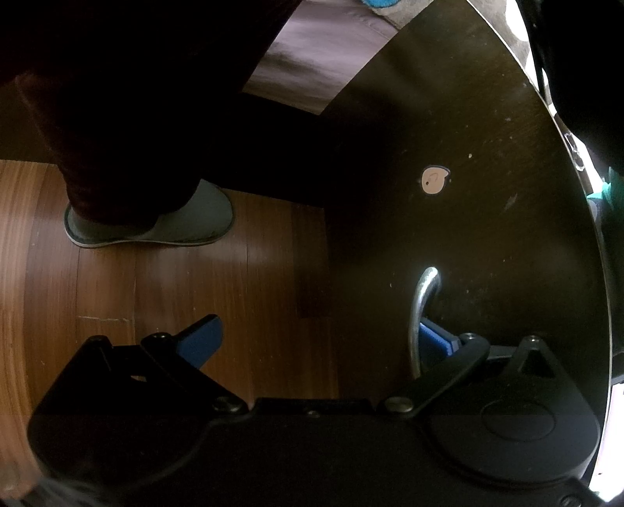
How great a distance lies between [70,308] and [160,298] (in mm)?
136

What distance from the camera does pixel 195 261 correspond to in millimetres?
397

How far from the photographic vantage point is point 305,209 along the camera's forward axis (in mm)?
520

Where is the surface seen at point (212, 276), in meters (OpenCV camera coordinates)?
(-0.150, 0.027, 0.408)

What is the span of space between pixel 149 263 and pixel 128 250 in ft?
0.116

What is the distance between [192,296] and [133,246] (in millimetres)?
112

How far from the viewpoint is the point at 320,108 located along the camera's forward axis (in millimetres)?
287

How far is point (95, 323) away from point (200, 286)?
16.5cm

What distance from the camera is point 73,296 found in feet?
0.940

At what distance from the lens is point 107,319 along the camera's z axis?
0.308 meters

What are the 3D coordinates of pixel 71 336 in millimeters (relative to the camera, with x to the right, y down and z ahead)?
(-319, 103, 272)

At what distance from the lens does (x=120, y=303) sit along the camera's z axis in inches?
12.78

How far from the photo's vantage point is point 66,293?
28.1 centimetres

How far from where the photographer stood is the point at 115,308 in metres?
0.319

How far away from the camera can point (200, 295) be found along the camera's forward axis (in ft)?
1.289

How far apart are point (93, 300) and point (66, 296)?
42 millimetres

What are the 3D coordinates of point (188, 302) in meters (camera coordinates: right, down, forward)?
(-0.178, 0.062, 0.381)
